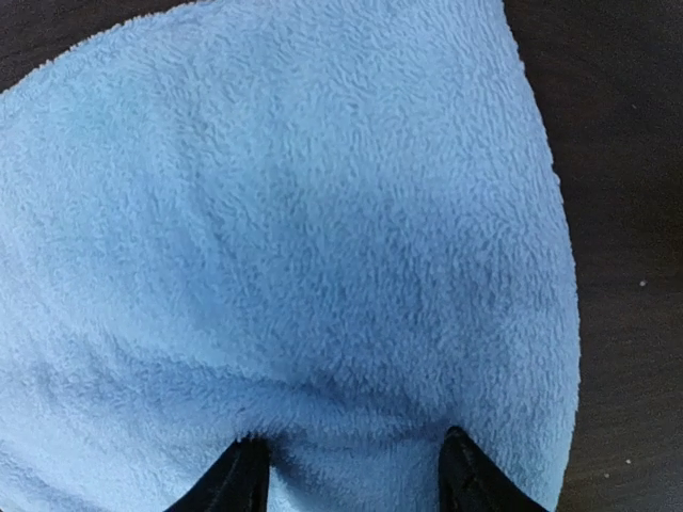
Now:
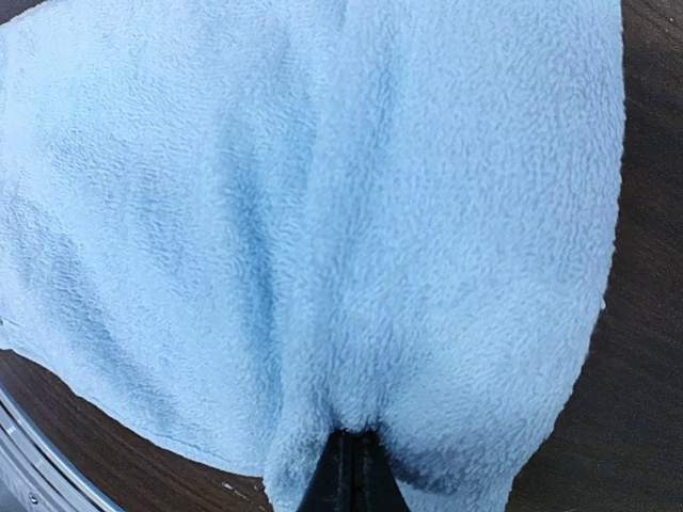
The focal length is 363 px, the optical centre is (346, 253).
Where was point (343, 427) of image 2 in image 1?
moved
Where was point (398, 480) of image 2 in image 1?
on the gripper
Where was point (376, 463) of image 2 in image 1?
on the gripper
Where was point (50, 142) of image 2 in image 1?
out of view
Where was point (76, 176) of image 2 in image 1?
out of view
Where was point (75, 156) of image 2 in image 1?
out of view
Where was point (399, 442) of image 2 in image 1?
moved
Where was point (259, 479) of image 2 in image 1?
out of view
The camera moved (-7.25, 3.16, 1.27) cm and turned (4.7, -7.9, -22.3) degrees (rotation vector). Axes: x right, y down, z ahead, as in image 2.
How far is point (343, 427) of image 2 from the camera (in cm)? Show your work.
In image 1: it moved, so can't triangulate
Depth: about 8.3 cm
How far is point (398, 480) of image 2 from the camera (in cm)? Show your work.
In image 1: it moves with the camera, so can't triangulate
Depth: about 8.2 cm
